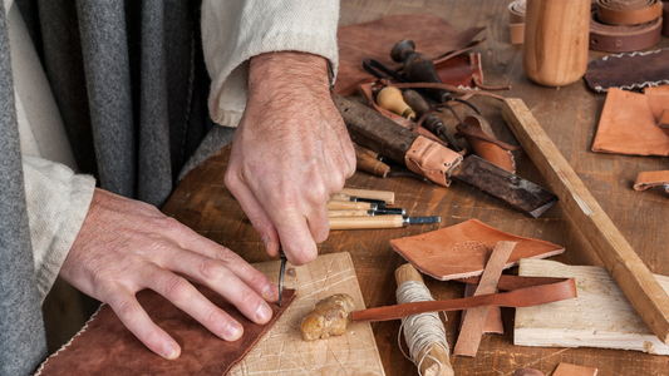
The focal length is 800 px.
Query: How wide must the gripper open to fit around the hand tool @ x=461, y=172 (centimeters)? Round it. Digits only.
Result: 3
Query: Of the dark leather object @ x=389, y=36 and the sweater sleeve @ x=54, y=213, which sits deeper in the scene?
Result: dark leather object
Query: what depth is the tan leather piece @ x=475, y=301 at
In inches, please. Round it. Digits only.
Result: 24
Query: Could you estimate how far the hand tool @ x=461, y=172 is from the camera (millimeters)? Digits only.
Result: 765
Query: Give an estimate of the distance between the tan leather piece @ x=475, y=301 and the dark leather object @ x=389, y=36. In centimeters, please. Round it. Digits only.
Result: 54
